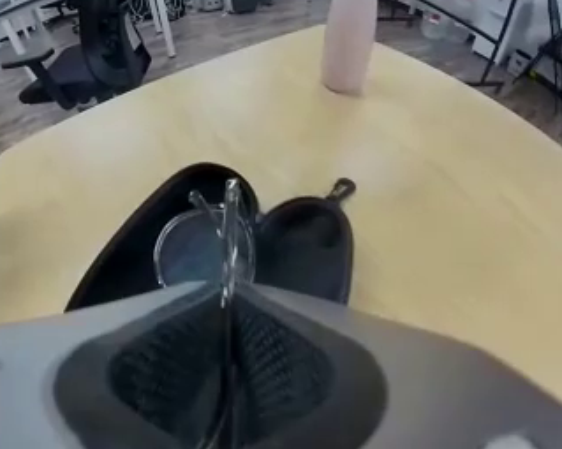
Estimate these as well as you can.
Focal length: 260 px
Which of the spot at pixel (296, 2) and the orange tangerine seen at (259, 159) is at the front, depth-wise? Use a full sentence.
The camera can't see the orange tangerine from here.
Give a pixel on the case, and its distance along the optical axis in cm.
(307, 240), 18.3 cm
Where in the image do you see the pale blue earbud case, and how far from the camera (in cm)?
The camera can't see the pale blue earbud case from here.
